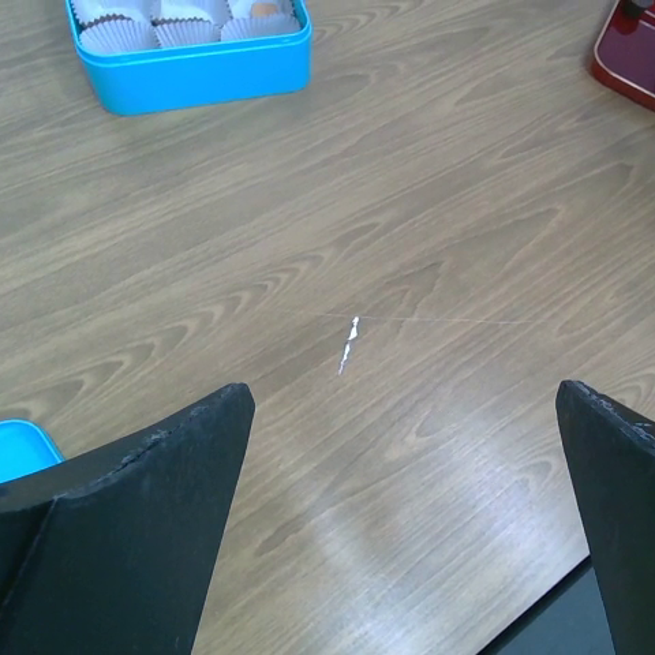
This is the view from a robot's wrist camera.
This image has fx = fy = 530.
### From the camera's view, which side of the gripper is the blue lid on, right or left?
Left.

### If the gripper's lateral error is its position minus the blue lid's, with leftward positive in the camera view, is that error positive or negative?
Negative.

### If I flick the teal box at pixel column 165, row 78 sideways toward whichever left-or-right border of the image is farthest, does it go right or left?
Right.

